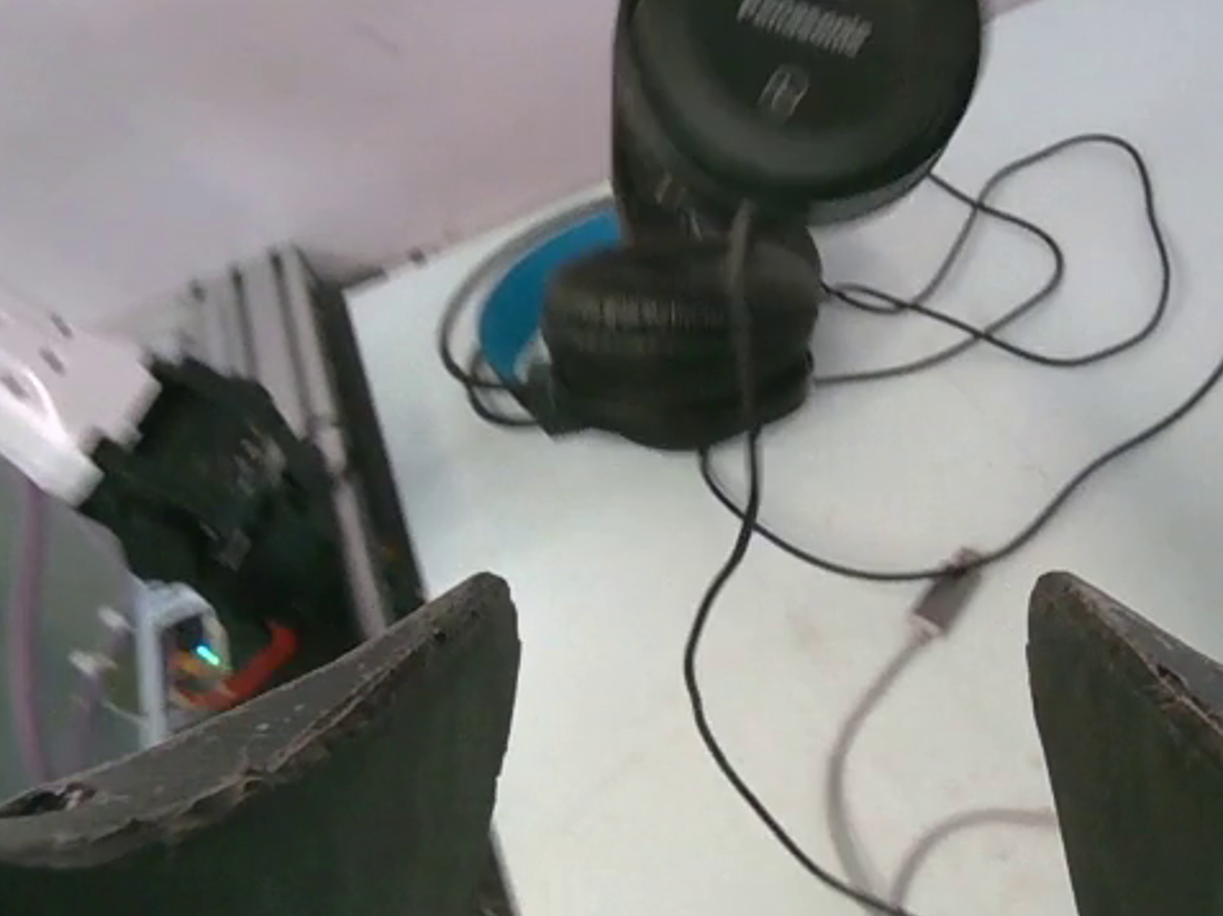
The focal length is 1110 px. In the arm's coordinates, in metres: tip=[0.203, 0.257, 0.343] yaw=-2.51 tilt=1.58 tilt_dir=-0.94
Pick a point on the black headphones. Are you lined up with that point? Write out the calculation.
Black headphones: at (798, 29)
Spot straight below the gripper: below the picture
Error right in the picture ≈ 0.010 m
Error up in the picture ≈ 0.102 m
Picture right, in the arm's axes = (cos(yaw), sin(yaw)) = (cos(-2.51), sin(-2.51)) = (-0.807, -0.590)
Picture up, in the arm's axes = (-sin(yaw), cos(yaw)) = (0.590, -0.807)
Move = error right × picture right + error up × picture up = 0.010 × (-0.807, -0.590) + 0.102 × (0.590, -0.807) = (0.052, -0.088) m
Target = tip + move = (0.203, 0.257) + (0.052, -0.088) = (0.255, 0.169) m
Length of the move = √(0.052² + (-0.088)²) = 0.102 m
Lined up (within 0.02 m)? 0.102 ≥ 0.02, so no
